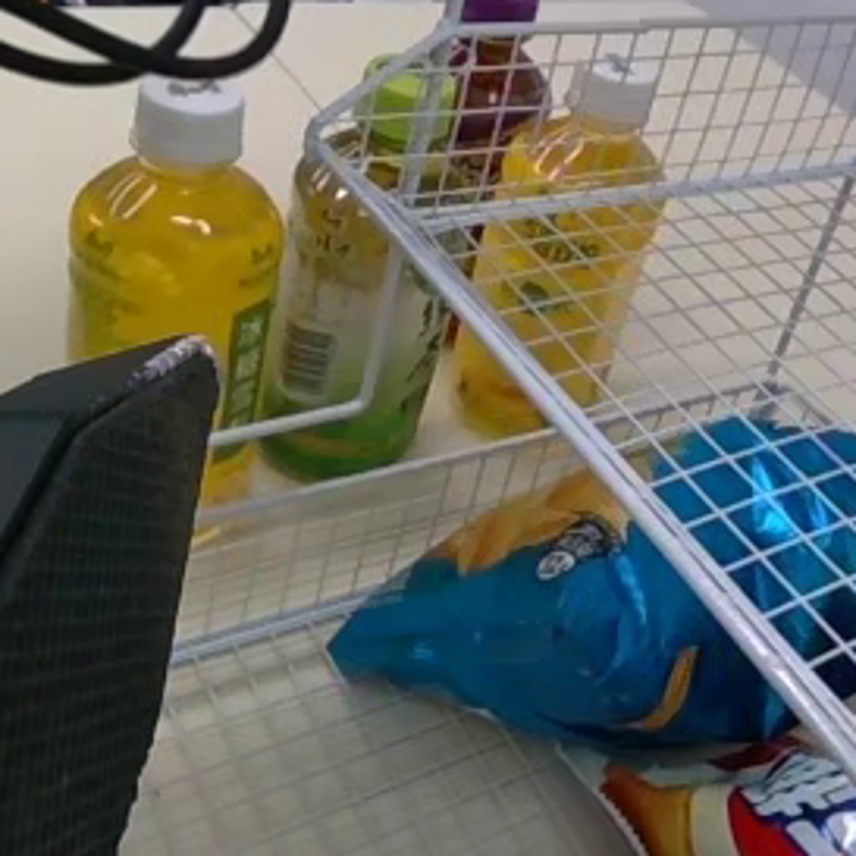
From the camera's viewpoint, the closer of the small bottle at pixel (333,274) and the white cap at pixel (186,123) is the white cap.
The white cap at pixel (186,123) is approximately 3.2cm in width.
The Euclidean distance from the small bottle at pixel (333,274) to the white cap at pixel (186,123) measures 8.0cm.
The yellow bottle at pixel (174,227) has a depth from the camera of 36.7cm.
